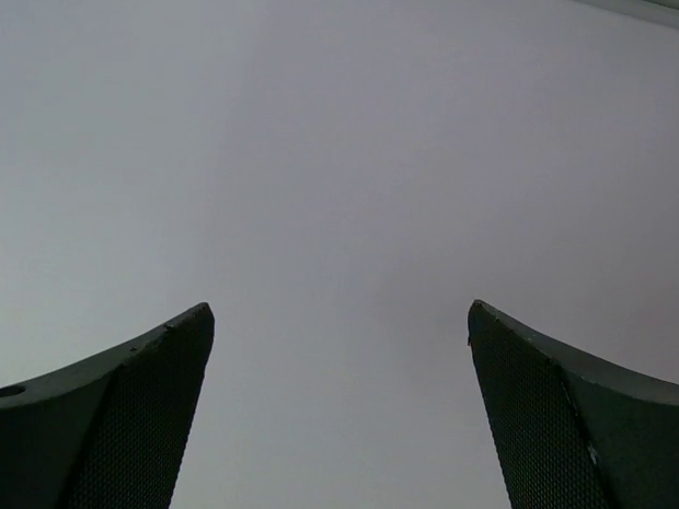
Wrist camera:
What distance is point x=358, y=58 from the camera at in m? Just the number.
Answer:
0.215
How far into the scene is point x=414, y=291, counting from the camera in m? Just the number.
Answer:
0.214
Give me the depth of point x=156, y=346. Measure in m. Just the number.
Answer:
0.104
Estimate the distance from the camera to point x=395, y=105. Measure in m. Just the number.
Answer:
0.214
How far back from the lens is point x=265, y=273 in m? Just the number.
Answer:
0.220
Give me the depth of point x=434, y=469. Measure in m. Just the number.
Answer:
0.213
Estimate how far from the lens point x=199, y=259 is. Measure in m. Just the number.
Answer:
0.222
